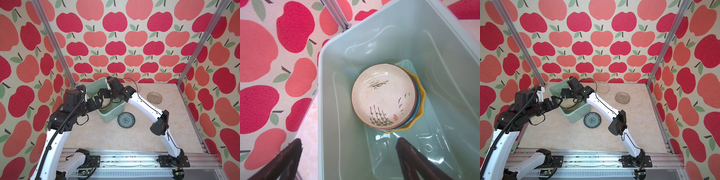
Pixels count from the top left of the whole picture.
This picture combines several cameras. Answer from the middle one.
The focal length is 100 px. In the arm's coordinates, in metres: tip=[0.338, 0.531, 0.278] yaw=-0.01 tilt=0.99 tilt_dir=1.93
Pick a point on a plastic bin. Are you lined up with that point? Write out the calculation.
Plastic bin: at (328, 93)
Where the gripper would land, going straight down: (390, 136)
Error right in the image ≈ -0.099 m
Error up in the image ≈ 0.090 m
Image right, in the arm's axes = (cos(yaw), sin(yaw)) = (cos(-0.01), sin(-0.01)) = (1.000, -0.010)
Image up, in the arm's axes = (-sin(yaw), cos(yaw)) = (0.010, 1.000)
Move = error right × image right + error up × image up = -0.099 × (1.000, -0.010) + 0.090 × (0.010, 1.000) = (-0.098, 0.091) m
Goal = tip + move = (0.338, 0.531) + (-0.098, 0.091) = (0.240, 0.622) m
Length of the move = √((-0.098)² + 0.091²) = 0.134 m
Lined up (within 0.02 m)? 0.134 ≥ 0.02, so no
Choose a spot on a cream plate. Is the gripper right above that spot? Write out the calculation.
Cream plate: at (383, 97)
Where the gripper would land, going straight down: (390, 136)
Error right in the image ≈ 0.008 m, after correcting for the viewing angle (in raw pixels, the point is left of the landing spot)
Error up in the image ≈ 0.102 m
Image right, in the arm's axes = (cos(yaw), sin(yaw)) = (cos(-0.01), sin(-0.01)) = (1.000, -0.010)
Image up, in the arm's axes = (-sin(yaw), cos(yaw)) = (0.010, 1.000)
Move = error right × image right + error up × image up = 0.008 × (1.000, -0.010) + 0.102 × (0.010, 1.000) = (0.009, 0.102) m
Goal = tip + move = (0.338, 0.531) + (0.009, 0.102) = (0.347, 0.633) m
Length of the move = √(0.009² + 0.102²) = 0.102 m
Lined up (within 0.02 m)? 0.102 ≥ 0.02, so no
